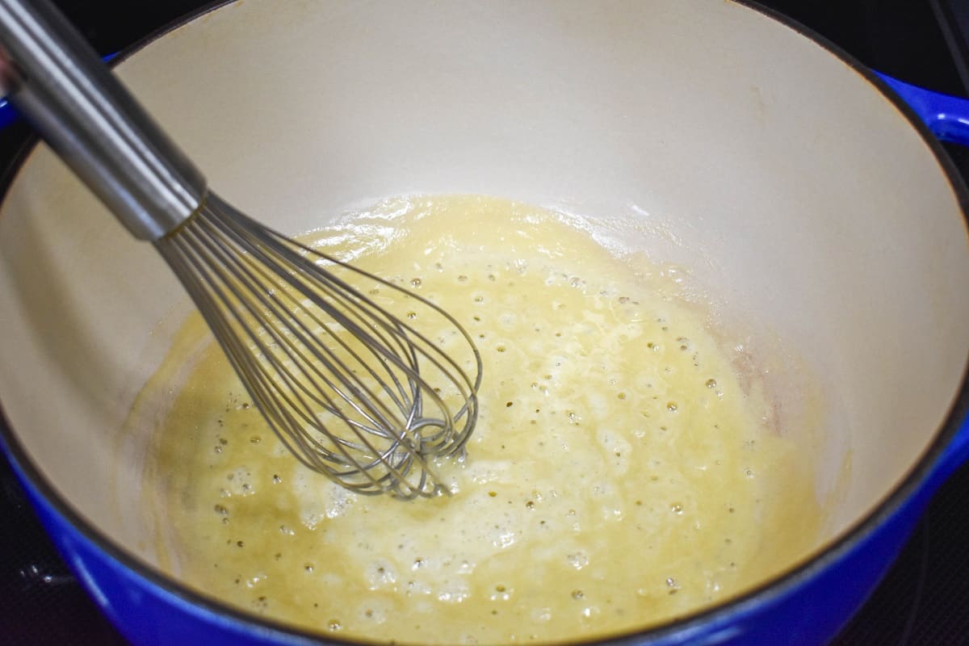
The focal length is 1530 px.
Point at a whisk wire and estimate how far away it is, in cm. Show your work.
Position in the image: (328, 354)
Edge pixels: (182, 226), (444, 487)
Size in pixels = sqrt((444 - 182)^2 + (487 - 226)^2) = 370 px
Real size ≈ 11.5 cm
Depth = focal length * real size / size in pixels = 1530 * 11.5 / 370 = 47.6 cm
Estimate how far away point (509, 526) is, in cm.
46.3
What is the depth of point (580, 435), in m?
0.491
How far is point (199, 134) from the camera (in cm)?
51.5
